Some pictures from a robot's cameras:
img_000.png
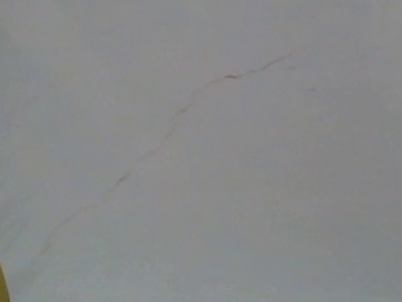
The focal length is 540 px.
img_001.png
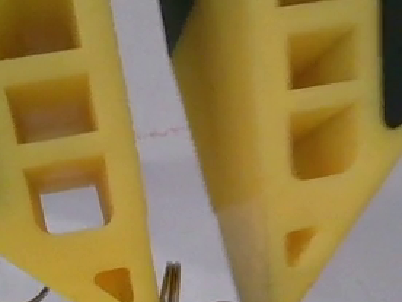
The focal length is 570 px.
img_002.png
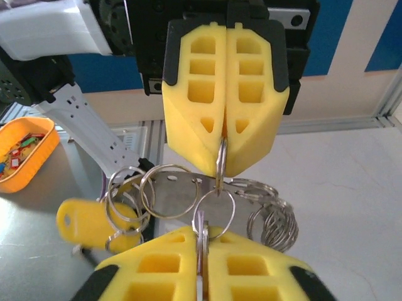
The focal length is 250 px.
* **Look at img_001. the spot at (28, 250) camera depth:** 8 cm.
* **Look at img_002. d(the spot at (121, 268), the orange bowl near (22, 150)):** 86 cm.
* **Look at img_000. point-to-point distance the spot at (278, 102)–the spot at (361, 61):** 6 cm.
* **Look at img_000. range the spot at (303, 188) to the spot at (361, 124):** 5 cm.
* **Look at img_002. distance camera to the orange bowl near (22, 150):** 74 cm.
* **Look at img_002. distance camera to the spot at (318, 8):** 13 cm.
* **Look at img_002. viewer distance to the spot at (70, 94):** 40 cm.
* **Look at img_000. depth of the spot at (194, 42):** 40 cm.
